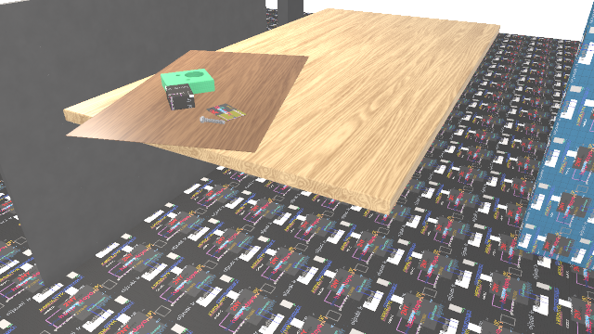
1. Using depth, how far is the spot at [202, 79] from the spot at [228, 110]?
About 157 millimeters
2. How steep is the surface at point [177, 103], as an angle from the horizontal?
About 90 deg
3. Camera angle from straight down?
About 60 deg
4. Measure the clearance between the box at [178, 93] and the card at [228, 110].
About 29 millimeters
